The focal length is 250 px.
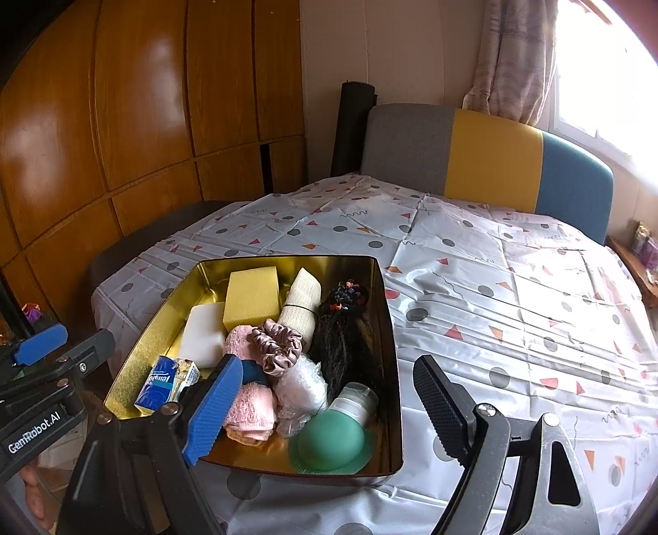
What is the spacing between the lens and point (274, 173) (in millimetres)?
1208

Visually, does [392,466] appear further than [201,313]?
No

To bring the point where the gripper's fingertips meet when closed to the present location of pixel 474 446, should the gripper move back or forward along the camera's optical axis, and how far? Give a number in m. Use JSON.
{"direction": "back", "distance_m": 0.073}

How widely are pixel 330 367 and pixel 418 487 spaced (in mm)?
137

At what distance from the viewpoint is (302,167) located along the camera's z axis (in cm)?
140.3

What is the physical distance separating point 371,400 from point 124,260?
0.676 m

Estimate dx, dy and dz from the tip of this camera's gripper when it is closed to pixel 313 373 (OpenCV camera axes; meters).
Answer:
(-0.013, 0.036, 0.077)

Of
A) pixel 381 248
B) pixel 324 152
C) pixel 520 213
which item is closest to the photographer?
pixel 381 248

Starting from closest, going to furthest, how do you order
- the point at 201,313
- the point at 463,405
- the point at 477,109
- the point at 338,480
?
the point at 463,405 < the point at 338,480 < the point at 201,313 < the point at 477,109

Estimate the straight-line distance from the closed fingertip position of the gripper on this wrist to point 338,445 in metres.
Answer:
0.085

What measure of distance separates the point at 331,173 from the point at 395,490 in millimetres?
1264

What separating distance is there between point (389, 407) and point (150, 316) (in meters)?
0.366

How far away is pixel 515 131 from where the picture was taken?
1.966ft

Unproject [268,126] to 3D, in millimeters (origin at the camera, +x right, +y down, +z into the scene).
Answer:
(-297, -821, 1077)

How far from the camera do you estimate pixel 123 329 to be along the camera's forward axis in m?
0.306

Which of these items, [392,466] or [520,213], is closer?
[392,466]

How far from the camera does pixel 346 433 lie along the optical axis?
6.55 inches

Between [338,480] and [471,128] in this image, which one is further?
[471,128]

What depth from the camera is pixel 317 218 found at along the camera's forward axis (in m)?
0.581

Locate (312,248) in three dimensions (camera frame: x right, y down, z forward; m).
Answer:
(-0.028, -0.073, 0.469)

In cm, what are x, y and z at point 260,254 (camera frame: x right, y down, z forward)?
(-12.4, -6.1, 46.1)

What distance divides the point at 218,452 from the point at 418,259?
16.19 inches

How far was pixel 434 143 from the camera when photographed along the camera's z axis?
2.619ft

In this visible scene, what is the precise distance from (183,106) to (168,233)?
54.5 cm

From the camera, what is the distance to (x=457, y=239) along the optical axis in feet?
1.689

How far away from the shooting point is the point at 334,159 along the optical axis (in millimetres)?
1121

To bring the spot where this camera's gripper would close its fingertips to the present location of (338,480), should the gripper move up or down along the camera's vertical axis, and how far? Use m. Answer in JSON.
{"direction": "down", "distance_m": 0.095}
